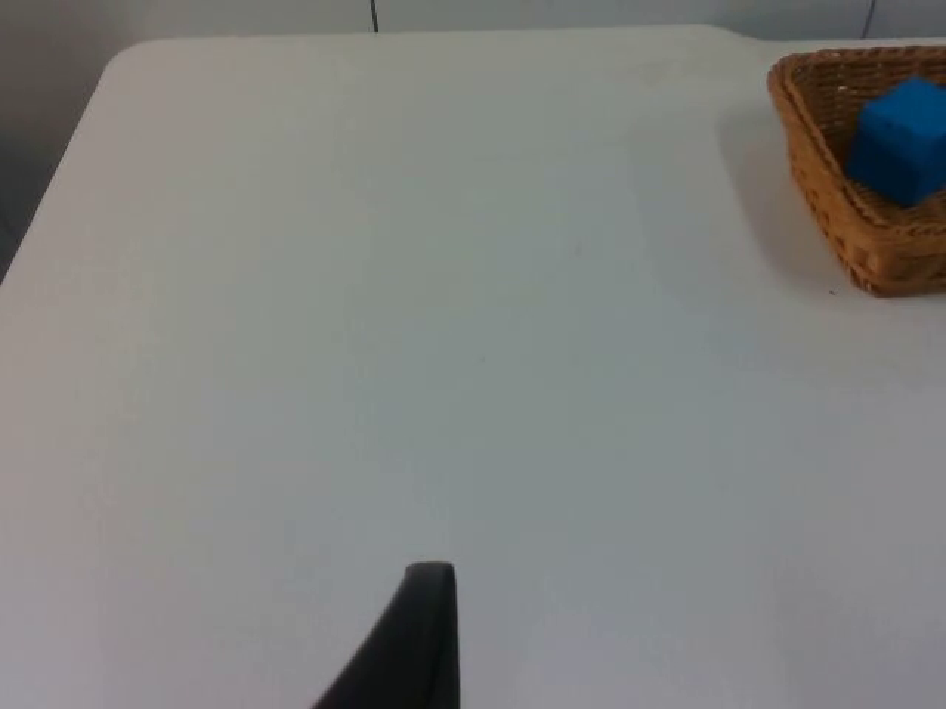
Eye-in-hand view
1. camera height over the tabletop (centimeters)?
38.1 centimetres.
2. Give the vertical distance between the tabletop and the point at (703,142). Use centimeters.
0.0 centimetres.
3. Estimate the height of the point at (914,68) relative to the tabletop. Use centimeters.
5.8 centimetres.
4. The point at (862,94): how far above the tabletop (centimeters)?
4.4 centimetres.
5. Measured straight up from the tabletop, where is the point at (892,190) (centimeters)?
2.6 centimetres.
